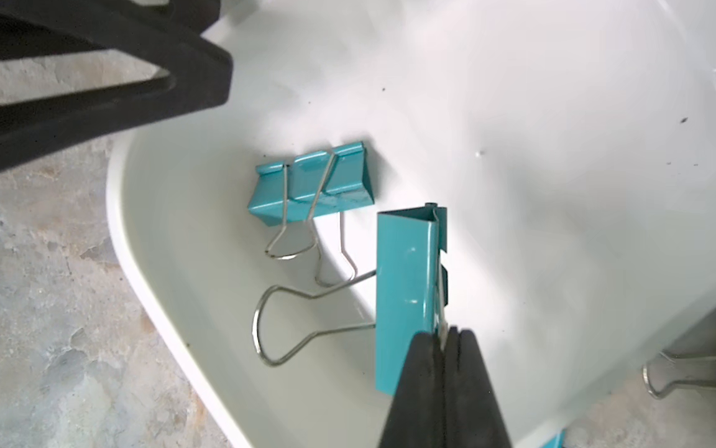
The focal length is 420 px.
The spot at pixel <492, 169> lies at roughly 183 millimeters from the camera.
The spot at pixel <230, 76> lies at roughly 132 millimeters from the camera.
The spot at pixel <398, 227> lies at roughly 124 millimeters from the camera.
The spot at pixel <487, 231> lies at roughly 184 millimeters from the camera.
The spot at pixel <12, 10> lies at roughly 90 millimeters from the camera.
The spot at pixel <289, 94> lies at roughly 191 millimeters from the camera.
